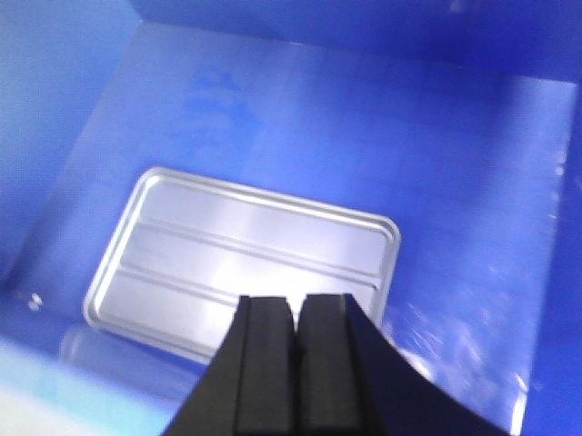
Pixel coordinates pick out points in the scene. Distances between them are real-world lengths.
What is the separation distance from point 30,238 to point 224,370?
14.98 inches

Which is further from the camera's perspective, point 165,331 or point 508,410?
point 165,331

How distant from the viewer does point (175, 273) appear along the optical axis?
1.183 feet

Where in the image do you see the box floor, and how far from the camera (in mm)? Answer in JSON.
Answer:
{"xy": [364, 136], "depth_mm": 384}

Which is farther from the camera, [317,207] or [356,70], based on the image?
[356,70]

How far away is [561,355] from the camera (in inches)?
10.41

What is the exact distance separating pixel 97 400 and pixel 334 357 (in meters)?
0.147

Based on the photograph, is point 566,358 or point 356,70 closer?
point 566,358

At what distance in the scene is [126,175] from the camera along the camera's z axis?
0.407m

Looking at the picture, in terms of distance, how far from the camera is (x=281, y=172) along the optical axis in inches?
15.13

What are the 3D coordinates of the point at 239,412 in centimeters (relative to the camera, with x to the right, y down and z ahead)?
(-0.8, 3.3, 7.0)

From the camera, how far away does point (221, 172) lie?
0.394 m

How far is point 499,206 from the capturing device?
341mm

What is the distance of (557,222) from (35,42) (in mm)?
428

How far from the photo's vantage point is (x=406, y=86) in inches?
15.32

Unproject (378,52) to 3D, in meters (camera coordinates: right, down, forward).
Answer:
(0.077, -0.131, 0.393)

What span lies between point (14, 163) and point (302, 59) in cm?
26.3

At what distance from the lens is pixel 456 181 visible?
35.5cm
